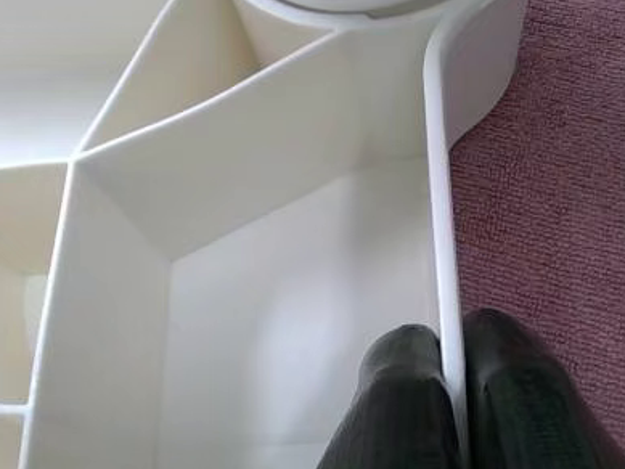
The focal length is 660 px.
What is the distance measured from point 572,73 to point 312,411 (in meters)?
0.10

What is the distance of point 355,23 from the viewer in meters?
0.12

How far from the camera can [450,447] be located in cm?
6.2

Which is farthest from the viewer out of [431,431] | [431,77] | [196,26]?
[196,26]

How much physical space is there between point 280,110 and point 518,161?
0.05 metres

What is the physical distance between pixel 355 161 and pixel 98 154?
53 millimetres

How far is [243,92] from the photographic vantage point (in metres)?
0.13

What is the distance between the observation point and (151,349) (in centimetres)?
14.3

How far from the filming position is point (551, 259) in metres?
0.13

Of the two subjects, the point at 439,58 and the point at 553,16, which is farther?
the point at 553,16

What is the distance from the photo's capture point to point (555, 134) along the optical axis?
0.462ft

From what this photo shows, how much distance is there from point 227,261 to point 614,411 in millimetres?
89

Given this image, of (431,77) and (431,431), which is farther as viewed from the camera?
(431,77)

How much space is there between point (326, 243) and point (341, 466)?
0.284 ft

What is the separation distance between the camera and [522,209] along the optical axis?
13.5 centimetres

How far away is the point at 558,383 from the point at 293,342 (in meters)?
0.08

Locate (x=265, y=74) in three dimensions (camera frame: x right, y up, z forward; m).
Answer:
(-0.008, 0.030, 0.129)

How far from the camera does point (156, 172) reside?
0.14 meters

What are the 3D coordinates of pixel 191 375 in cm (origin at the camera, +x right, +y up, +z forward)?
(-2.5, -3.0, 14.2)

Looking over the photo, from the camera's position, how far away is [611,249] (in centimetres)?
12.5

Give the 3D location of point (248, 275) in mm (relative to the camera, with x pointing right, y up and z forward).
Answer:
(-14, -9, 150)

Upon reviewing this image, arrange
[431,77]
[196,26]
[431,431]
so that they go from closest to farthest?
[431,431], [431,77], [196,26]

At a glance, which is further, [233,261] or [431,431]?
[233,261]
